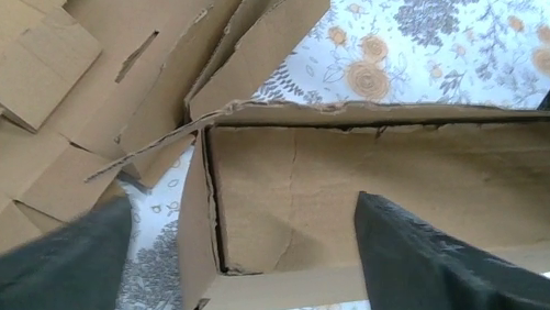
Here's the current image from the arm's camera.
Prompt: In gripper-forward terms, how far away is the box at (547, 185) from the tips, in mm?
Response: 38 millimeters.

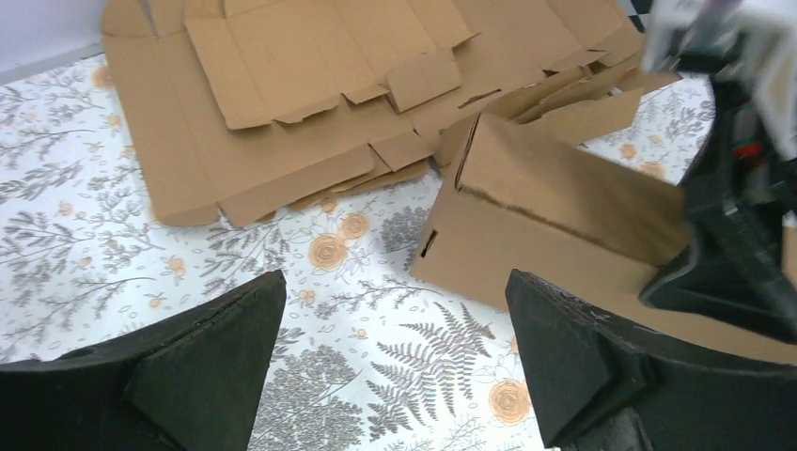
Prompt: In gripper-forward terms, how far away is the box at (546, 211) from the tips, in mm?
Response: 72 millimeters.

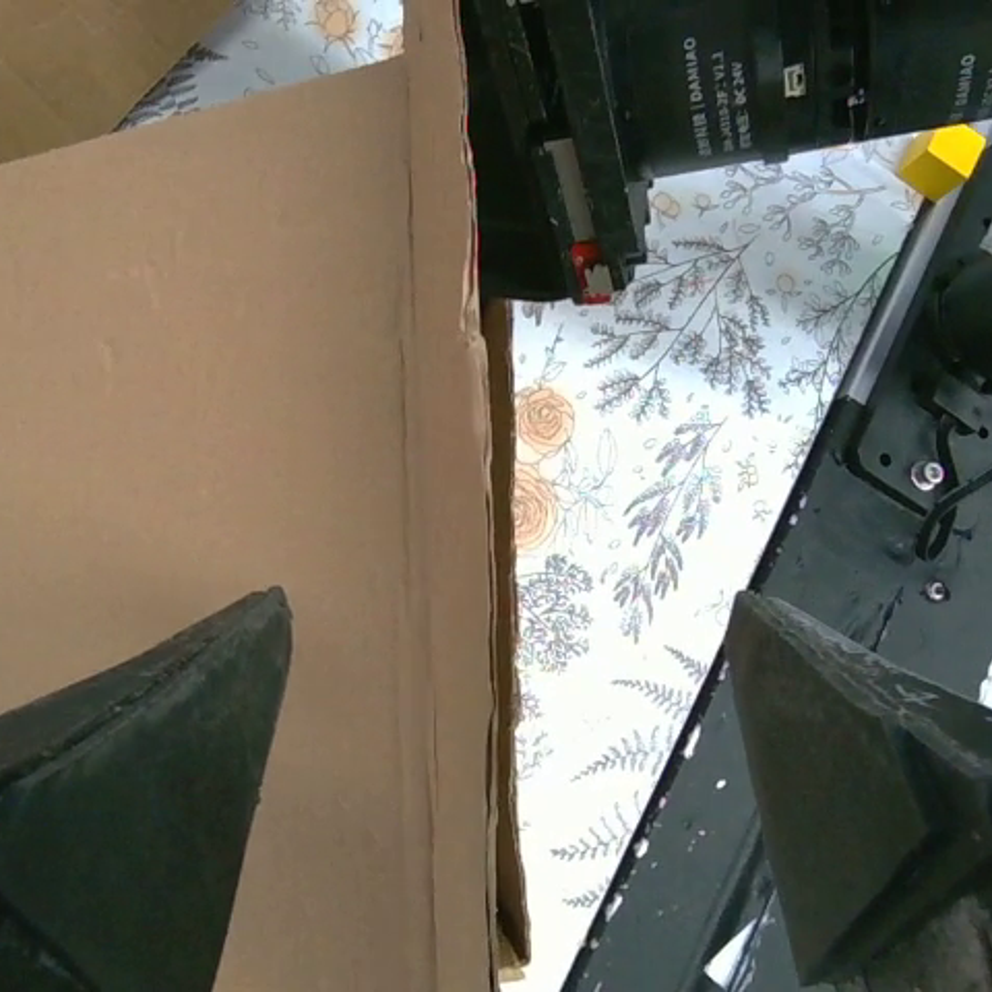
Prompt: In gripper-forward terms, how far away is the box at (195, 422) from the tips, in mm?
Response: 83 millimeters.

